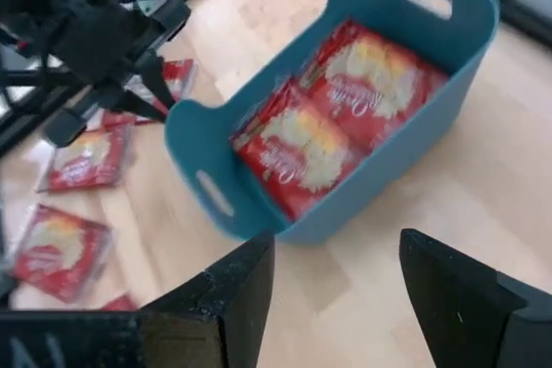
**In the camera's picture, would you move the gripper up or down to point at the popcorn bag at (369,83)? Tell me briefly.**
Camera frame says up.

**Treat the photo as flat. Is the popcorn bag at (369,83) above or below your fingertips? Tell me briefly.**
The popcorn bag at (369,83) appears above the fingertips in the photo.

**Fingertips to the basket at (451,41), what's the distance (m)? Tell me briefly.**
The gap is 0.269 m.

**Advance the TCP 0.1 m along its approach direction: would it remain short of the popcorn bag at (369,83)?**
Yes

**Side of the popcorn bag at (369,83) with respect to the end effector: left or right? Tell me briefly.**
Right, that's it.

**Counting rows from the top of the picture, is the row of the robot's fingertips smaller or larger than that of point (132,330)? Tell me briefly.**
The row number is smaller for the robot's fingertips.

